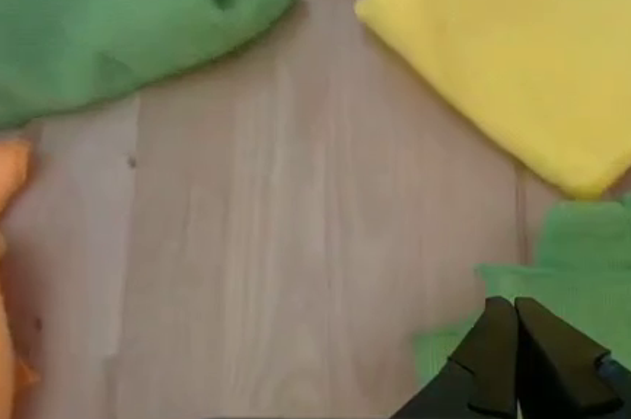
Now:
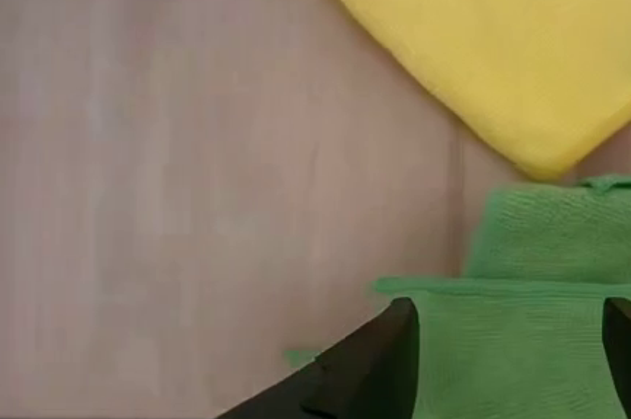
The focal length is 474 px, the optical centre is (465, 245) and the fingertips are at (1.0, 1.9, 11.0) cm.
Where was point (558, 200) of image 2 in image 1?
[596, 211]
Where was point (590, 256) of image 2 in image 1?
[624, 252]
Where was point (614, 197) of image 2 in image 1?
out of view
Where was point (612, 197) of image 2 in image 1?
out of view
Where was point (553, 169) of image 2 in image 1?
[591, 191]
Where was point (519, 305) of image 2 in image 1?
[575, 288]
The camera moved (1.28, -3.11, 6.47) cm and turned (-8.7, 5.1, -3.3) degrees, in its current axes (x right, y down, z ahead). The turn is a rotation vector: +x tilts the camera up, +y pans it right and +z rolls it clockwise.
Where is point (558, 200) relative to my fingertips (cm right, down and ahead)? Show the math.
Same point in image 1: (596, 211)
Lens distortion: small
With the camera's turn undone = (596, 211) rotated by (8.7, -5.1, 3.3) degrees = (558, 145)
Shift in y = 145 - 200 = -55 px
Pixels from centre = 145 - 245 = -100 px
Depth = (focal length · move down - pixels from centre · move ahead) / shift = (474 · (-3.11) - (-100) · 6.47) / (-55) = (-1474.14 - (-647)) / (-55) = -827.14 / (-55) = 15.0 cm
Right of the camera = (x - centre x) · depth / focal length = (558 - 465) · 15.0 / 474 = 2.9 cm
Down from the camera = (y - centre y) · depth / focal length = (200 - 245) · 15.0 / 474 = -1.4 cm
From the fingertips = (right, down, depth) - fingertips = (2.9, -1.4, 15.0) - (1.0, 1.9, 11.0) = (1.9, -3.3, 4.0) cm
Would the fingertips close on that exact spot? no
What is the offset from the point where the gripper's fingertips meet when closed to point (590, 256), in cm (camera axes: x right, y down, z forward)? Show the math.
Same point in image 1: (624, 252)
Lens distortion: small
With the camera's turn undone = (624, 252) rotated by (8.7, -5.1, 3.3) degrees = (581, 188)
Shift in y = 188 - 256 = -68 px
Pixels from centre = 188 - 245 = -57 px
Depth = (focal length · move down - pixels from centre · move ahead) / shift = (474 · (-3.11) - (-57) · 6.47) / (-68) = (-1474.14 - (-368.79)) / (-68) = -1105.35 / (-68) = 16.3 cm
Right of the camera = (x - centre x) · depth / focal length = (590 - 465) · 16.3 / 474 = 4.3 cm
Down from the camera = (y - centre y) · depth / focal length = (256 - 245) · 16.3 / 474 = 0.4 cm
From the fingertips = (right, down, depth) - fingertips = (4.3, 0.4, 16.3) - (1.0, 1.9, 11.0) = (3.3, -1.5, 5.3) cm
Would the fingertips close on that exact spot? no
